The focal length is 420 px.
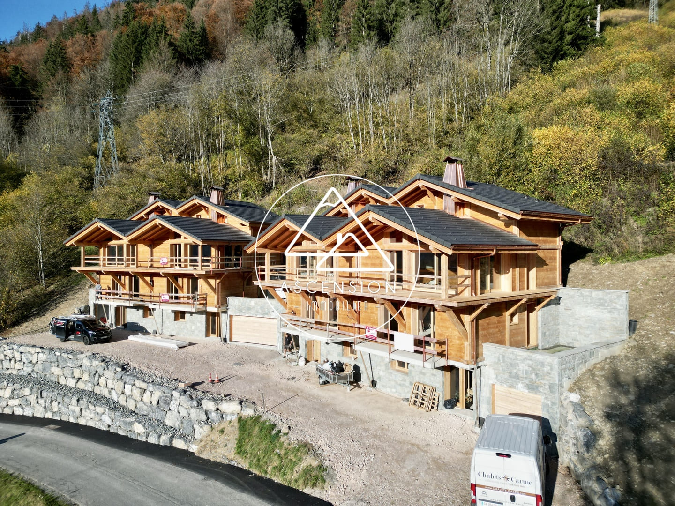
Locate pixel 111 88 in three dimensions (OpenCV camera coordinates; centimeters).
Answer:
(-3336, -2428, 6250)

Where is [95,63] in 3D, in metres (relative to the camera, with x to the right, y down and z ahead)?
(-39.33, -30.87, 68.69)

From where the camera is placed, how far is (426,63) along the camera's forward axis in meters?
39.7

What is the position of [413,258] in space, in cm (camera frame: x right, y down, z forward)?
(305, 24, 1705)

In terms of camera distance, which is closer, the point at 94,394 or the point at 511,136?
the point at 94,394

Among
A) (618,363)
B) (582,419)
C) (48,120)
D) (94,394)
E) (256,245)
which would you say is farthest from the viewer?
(48,120)

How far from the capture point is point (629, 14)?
2025 inches

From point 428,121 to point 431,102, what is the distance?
73.2 inches

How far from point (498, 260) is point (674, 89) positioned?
22173 millimetres

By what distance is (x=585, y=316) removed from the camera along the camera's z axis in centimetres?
1814

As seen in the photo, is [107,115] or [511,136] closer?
[511,136]

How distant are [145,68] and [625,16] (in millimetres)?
62719

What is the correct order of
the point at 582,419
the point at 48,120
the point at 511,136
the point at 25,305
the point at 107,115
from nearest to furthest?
the point at 582,419 < the point at 511,136 < the point at 25,305 < the point at 107,115 < the point at 48,120

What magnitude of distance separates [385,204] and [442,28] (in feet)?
112

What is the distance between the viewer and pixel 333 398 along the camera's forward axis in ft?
60.8

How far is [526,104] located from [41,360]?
3808cm

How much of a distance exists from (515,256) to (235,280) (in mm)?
18815

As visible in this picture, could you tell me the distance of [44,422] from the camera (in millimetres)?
22828

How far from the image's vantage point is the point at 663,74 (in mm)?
29828

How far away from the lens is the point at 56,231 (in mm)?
41656

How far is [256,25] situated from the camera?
58.0 m

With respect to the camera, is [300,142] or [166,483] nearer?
[166,483]

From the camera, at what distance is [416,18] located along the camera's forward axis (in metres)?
46.6
